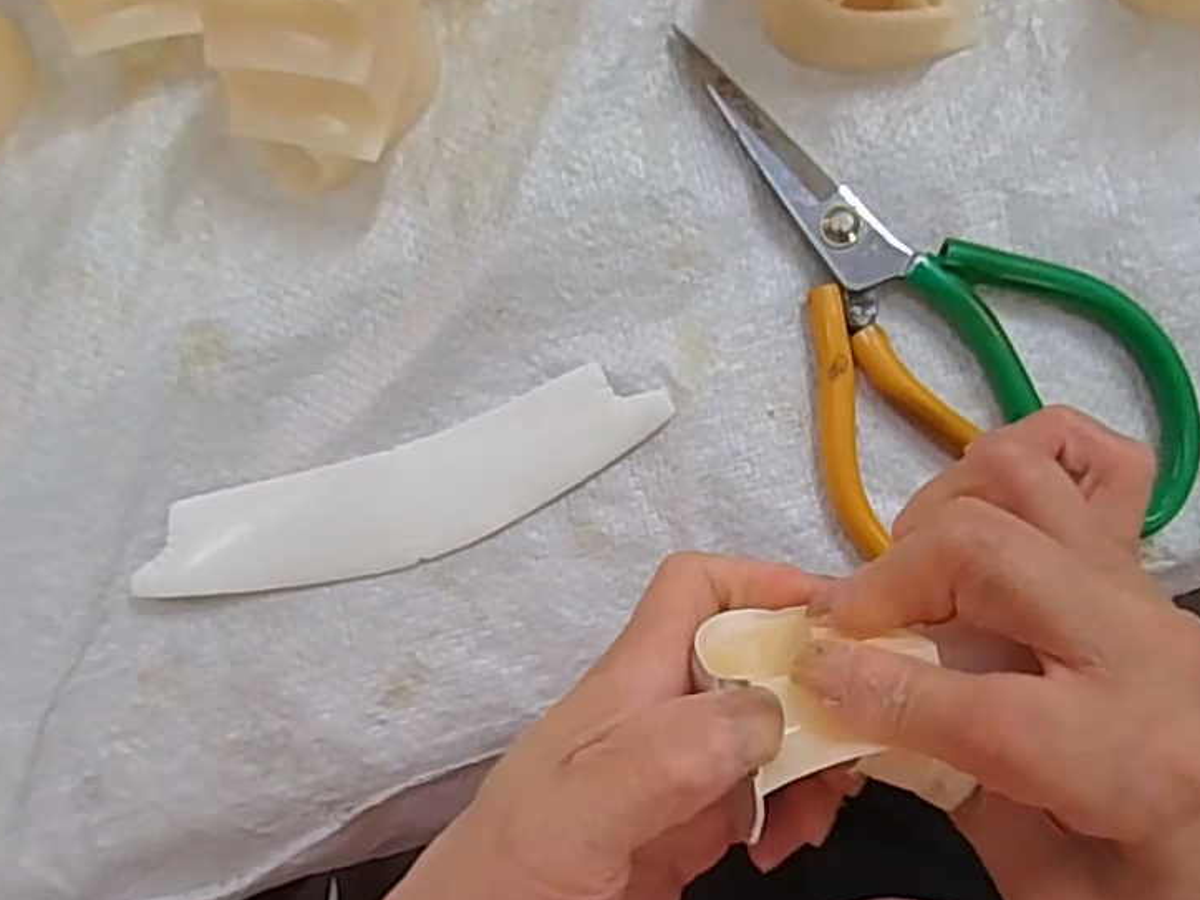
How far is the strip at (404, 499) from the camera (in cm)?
27.1
